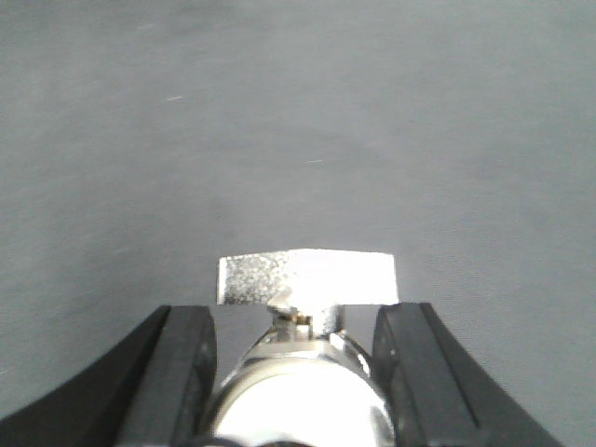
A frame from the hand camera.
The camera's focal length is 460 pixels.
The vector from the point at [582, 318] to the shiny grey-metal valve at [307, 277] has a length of 362 millimeters.
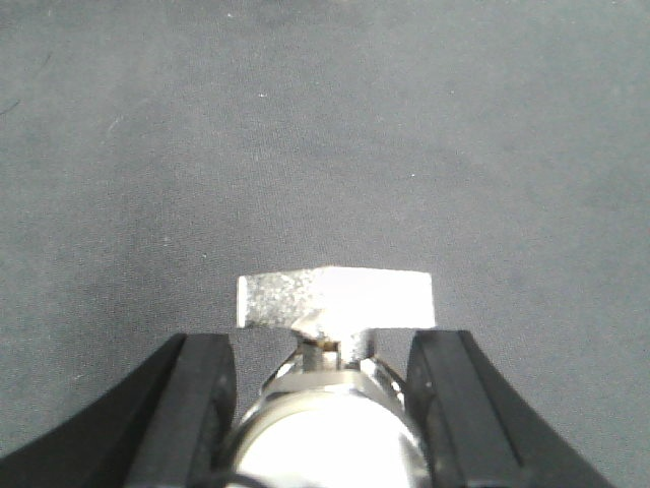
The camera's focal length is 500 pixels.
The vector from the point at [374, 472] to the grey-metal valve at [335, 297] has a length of 35 millimeters.
